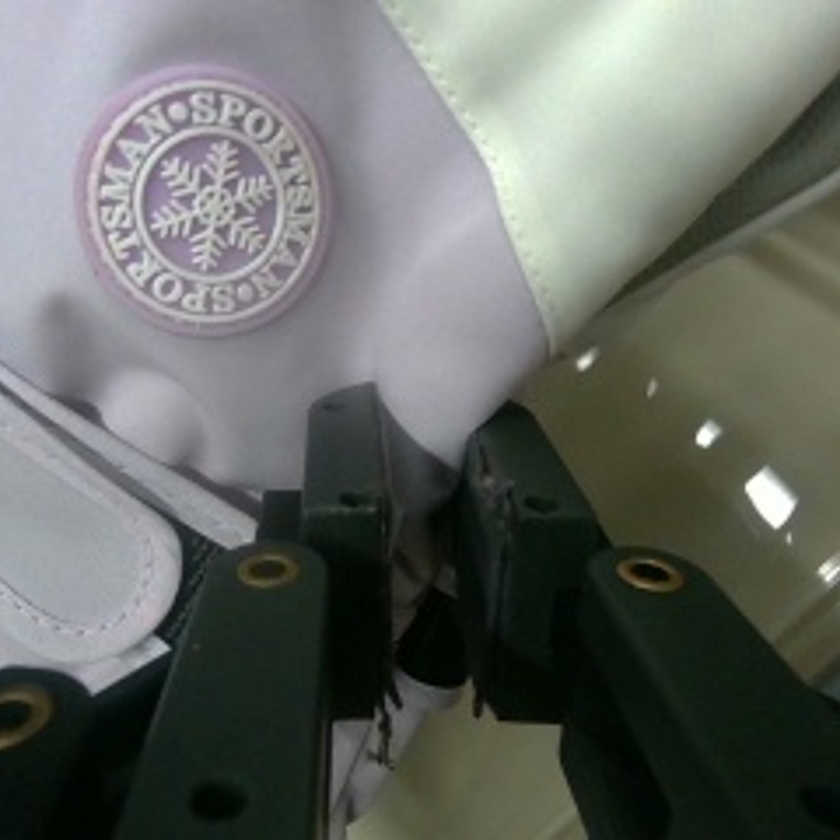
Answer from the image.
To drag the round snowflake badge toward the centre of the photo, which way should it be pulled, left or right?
right
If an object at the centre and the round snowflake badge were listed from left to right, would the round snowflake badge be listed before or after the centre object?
before
